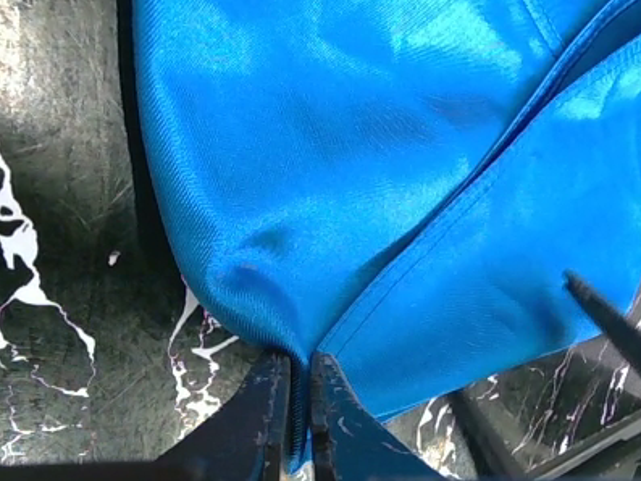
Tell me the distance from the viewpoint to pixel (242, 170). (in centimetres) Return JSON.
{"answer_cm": 14.4}
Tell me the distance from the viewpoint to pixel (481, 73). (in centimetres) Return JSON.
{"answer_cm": 18.4}
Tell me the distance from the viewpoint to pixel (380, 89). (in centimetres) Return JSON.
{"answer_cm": 16.3}
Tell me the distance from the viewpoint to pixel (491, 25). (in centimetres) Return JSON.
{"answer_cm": 18.1}
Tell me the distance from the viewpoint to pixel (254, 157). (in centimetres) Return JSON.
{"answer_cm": 14.5}
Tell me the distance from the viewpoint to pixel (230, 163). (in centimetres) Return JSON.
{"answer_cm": 14.1}
